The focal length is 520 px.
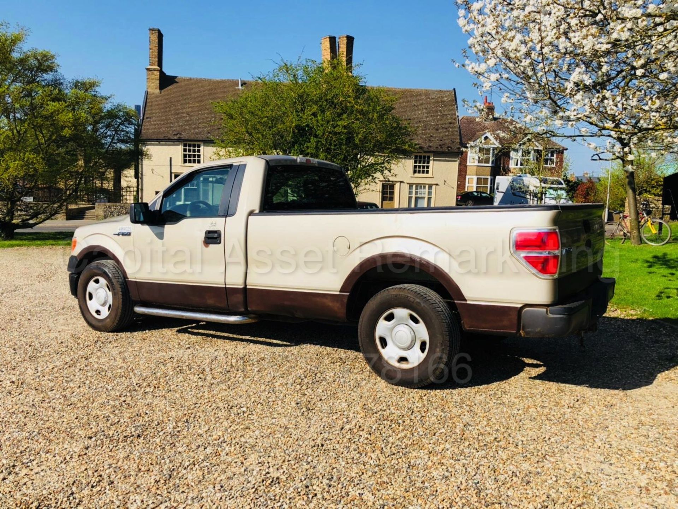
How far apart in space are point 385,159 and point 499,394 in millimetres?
16327

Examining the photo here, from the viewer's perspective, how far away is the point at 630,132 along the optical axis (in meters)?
6.19

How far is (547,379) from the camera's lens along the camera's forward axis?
470 centimetres

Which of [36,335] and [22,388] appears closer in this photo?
[22,388]

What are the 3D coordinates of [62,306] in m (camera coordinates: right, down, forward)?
(-4.18, 0.78, 7.92)

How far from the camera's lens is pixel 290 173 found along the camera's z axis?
566 centimetres

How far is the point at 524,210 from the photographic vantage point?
3807 millimetres

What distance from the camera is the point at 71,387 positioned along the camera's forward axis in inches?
173

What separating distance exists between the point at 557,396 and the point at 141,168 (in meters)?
35.6

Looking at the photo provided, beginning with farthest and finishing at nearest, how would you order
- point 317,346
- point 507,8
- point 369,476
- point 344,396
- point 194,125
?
point 194,125 > point 507,8 > point 317,346 > point 344,396 > point 369,476

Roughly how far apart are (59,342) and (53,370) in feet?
3.44

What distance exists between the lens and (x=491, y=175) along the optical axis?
48.8m

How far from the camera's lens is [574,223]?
4176mm

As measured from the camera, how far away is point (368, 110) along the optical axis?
60.3 ft

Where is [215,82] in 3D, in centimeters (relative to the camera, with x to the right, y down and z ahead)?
(-957, -1327, 4044)

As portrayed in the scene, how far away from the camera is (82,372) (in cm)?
477

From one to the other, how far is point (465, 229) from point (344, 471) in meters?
1.98

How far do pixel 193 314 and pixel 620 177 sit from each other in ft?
117

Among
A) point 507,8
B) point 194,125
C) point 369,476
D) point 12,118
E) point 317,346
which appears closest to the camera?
point 369,476

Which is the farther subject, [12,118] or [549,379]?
[12,118]

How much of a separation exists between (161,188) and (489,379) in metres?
33.8

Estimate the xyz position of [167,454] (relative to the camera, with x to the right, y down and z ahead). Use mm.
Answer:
(-1072, 1247, 3264)

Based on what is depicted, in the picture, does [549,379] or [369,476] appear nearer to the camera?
[369,476]
